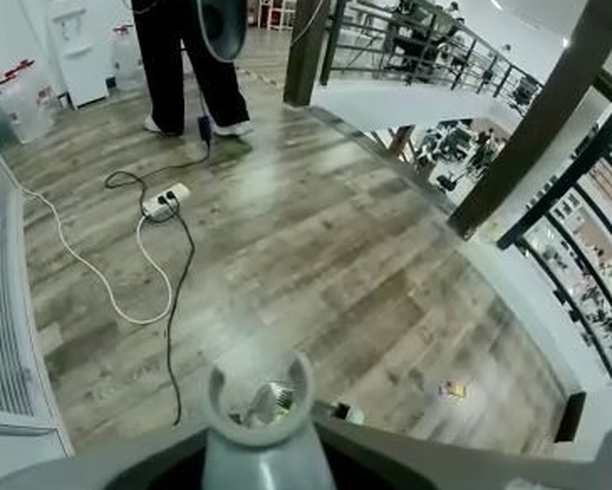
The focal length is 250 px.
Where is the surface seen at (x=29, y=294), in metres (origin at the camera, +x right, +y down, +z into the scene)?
(-1.067, 0.143, 0.625)

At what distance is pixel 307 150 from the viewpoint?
5.055 feet

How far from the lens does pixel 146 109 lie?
1619mm

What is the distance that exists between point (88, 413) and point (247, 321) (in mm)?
601

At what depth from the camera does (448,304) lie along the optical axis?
3.449ft

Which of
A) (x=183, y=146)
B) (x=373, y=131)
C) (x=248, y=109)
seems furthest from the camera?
(x=373, y=131)

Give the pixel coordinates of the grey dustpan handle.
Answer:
(260,455)

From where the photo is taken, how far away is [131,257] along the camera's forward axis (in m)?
0.841

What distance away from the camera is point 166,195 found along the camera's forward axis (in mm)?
1015

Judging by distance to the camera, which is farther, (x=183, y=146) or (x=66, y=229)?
(x=183, y=146)

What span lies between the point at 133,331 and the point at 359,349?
2.538ft

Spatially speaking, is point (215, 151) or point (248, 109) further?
point (248, 109)

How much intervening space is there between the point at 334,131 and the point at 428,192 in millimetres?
740

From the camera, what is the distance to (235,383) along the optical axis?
0.660m

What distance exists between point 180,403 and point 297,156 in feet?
4.414

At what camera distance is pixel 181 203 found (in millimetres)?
1064

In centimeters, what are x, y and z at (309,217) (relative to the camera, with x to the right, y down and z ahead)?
(1.6, -12.5, 116.7)

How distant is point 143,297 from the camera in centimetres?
75.3
